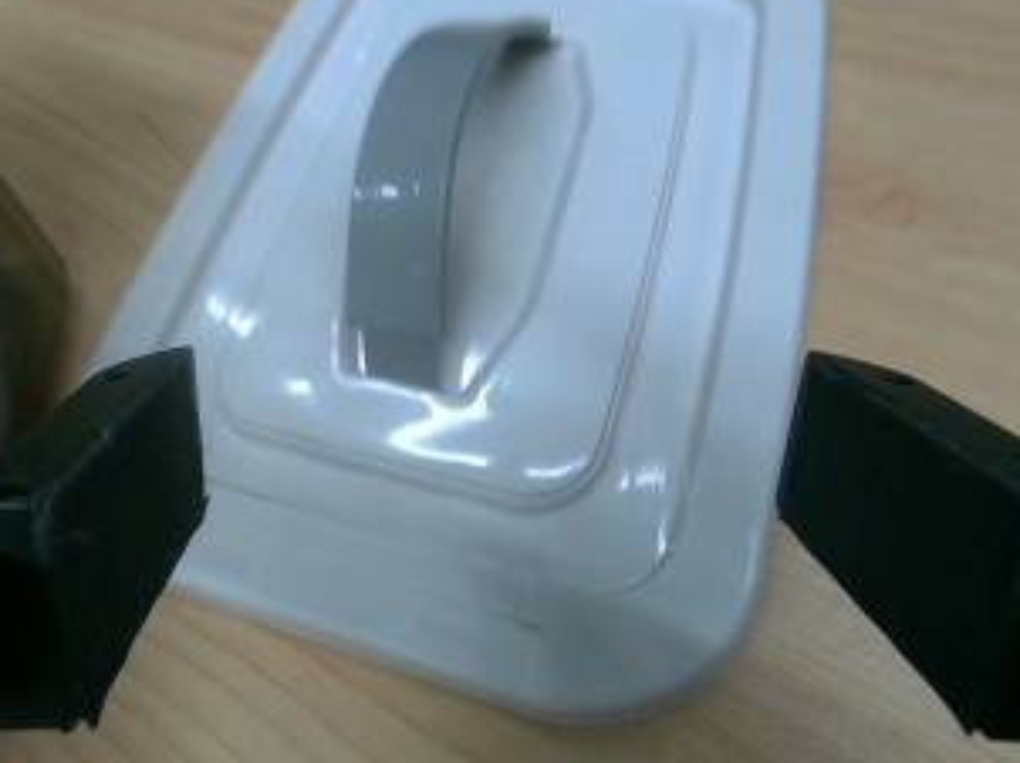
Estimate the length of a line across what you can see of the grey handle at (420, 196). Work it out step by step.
True span ≈ 9.1 cm
Opposite edges: (365, 372), (475, 25)
Apparent span = √((475 - 365)² + (372 - 25)²) = 364 px
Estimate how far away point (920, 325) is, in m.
0.177
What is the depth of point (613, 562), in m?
0.160
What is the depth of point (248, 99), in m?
0.234
